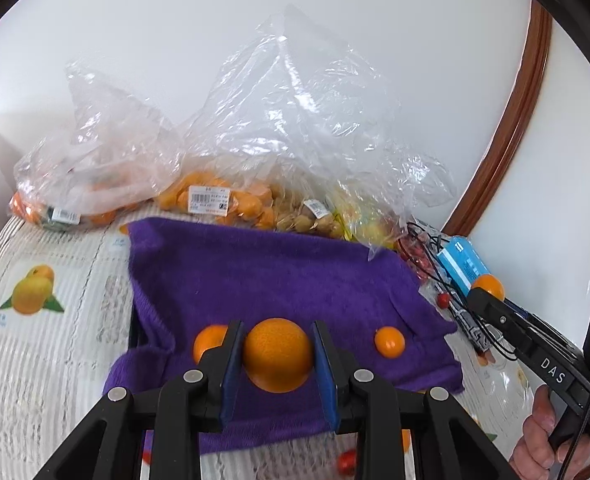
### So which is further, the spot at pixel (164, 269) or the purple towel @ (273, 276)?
the purple towel @ (273, 276)

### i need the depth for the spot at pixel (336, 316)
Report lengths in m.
0.273 m

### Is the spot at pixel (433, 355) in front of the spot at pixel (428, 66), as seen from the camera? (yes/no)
yes

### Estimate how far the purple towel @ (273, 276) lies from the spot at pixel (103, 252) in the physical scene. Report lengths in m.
0.198 m

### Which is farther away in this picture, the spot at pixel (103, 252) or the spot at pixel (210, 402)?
the spot at pixel (103, 252)

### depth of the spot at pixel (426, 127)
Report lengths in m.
0.456 m

